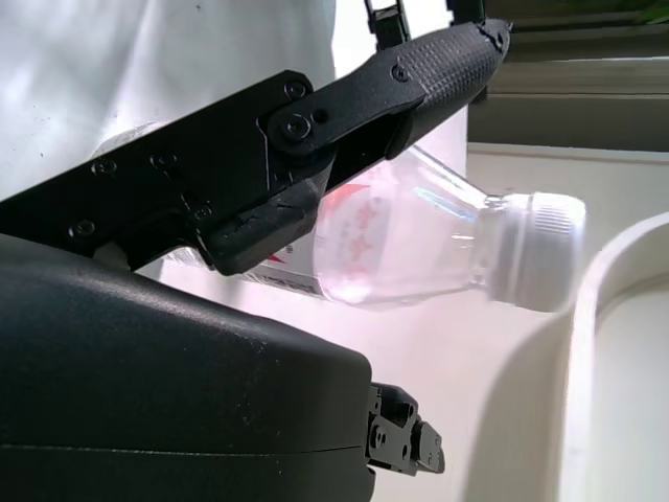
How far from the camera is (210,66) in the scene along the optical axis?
0.694ft

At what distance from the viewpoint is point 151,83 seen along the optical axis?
7.08 inches

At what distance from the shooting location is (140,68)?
0.174m

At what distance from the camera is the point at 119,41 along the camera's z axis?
0.164 metres

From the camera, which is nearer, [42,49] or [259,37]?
[42,49]

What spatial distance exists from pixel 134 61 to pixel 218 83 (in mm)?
53

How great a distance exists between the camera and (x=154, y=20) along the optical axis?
0.177 m

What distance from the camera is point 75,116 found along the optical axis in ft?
0.499

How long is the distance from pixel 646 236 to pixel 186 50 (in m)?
0.996

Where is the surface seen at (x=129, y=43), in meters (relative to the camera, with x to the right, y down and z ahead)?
(-0.088, -0.086, 0.168)

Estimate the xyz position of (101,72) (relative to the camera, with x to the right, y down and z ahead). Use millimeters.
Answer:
(-94, -70, 159)

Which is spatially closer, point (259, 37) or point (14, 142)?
point (14, 142)

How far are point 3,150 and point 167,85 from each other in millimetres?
77

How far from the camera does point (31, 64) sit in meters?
0.138

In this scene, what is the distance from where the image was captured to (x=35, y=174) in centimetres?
14.2

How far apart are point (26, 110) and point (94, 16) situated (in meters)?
0.046

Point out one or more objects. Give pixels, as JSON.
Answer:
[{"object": "ribbed cap", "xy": [532, 252]}]
